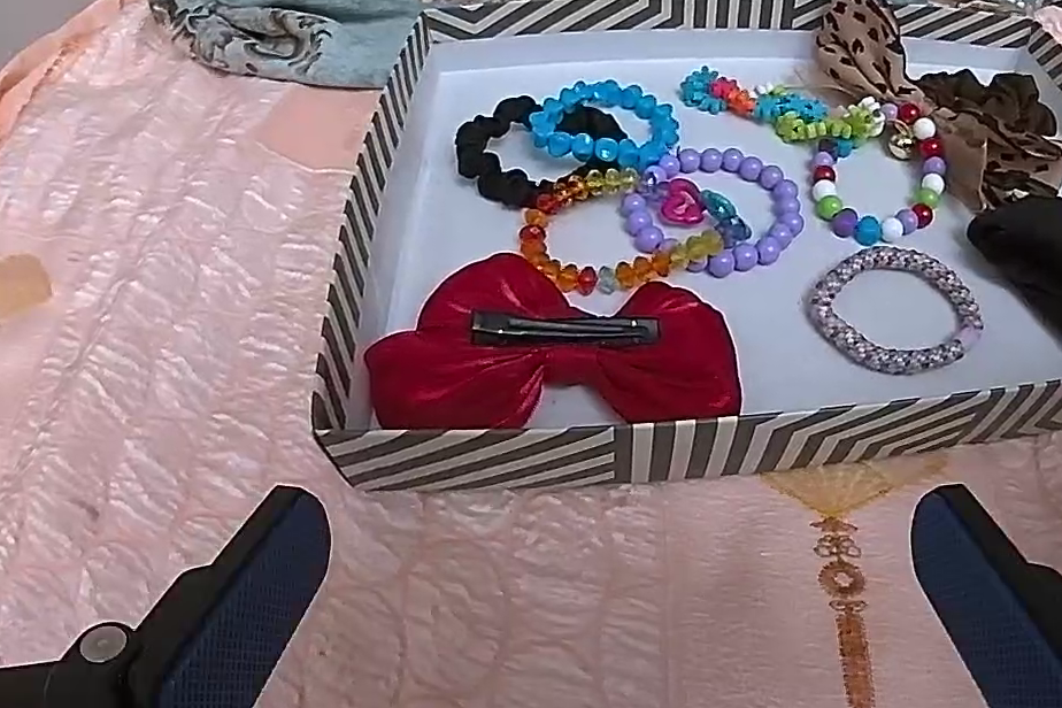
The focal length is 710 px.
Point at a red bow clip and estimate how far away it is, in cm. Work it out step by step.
Position in the image: (433, 375)
Edges: (368, 348), (728, 329)
Size in the image = sqrt((728 - 368)^2 + (348 - 329)^2) = 361 px
Actual size: about 10.9 cm
Distance from the camera = focal length * actual size / size in the image = 710 * 10.9 / 361 = 21.4 cm
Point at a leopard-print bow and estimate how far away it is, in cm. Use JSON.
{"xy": [1001, 140], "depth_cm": 25.5}
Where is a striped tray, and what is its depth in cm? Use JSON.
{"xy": [906, 426], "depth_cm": 18.0}
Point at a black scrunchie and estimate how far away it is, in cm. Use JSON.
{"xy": [509, 187], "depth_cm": 26.4}
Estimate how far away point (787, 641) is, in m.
0.165
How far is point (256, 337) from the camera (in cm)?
23.0
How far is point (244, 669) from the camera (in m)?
0.072
